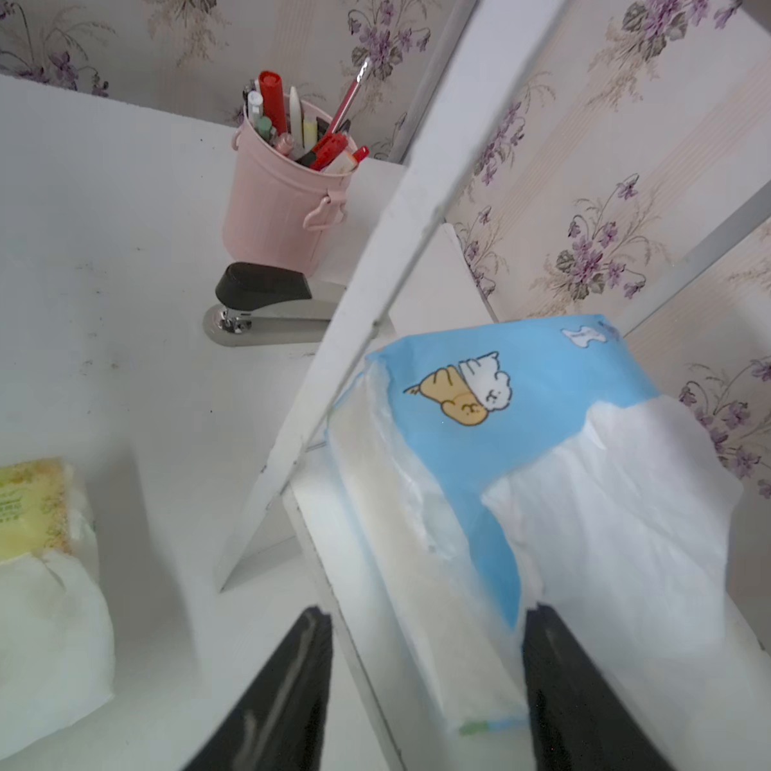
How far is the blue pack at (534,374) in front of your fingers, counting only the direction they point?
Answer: 0.078 m
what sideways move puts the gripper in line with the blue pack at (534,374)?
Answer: right 0.039 m
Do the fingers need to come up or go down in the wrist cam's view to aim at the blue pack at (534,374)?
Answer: up
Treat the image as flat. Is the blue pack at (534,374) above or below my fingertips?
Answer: above
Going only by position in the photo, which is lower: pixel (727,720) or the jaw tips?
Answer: pixel (727,720)
